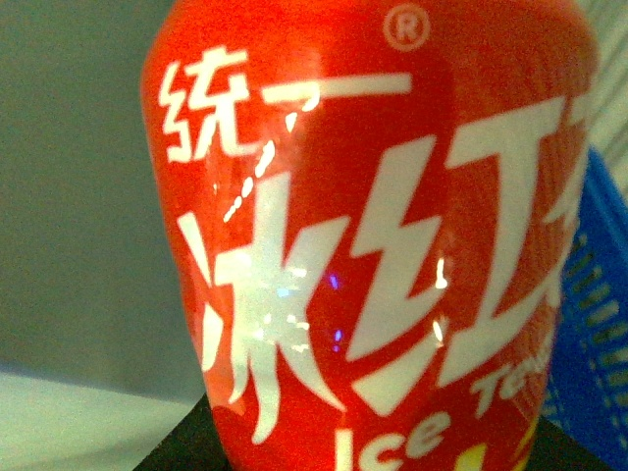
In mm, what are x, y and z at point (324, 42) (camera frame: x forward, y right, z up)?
(55, 1, 28)

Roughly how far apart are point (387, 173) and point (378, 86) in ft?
0.041

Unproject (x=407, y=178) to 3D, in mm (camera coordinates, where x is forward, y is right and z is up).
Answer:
(59, 14, 9)

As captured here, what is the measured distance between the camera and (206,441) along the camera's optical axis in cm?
6.9

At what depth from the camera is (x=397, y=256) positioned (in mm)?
60

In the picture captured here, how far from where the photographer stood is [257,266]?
0.064 m

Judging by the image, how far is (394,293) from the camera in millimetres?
61

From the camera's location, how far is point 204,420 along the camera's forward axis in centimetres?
7.4

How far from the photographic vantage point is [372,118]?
57 millimetres

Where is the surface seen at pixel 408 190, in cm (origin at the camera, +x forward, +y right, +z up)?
(5.9, 1.4, 0.7)

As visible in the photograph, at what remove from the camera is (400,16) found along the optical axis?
0.055 metres

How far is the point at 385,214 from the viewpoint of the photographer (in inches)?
2.34

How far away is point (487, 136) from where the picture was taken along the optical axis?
0.061 metres
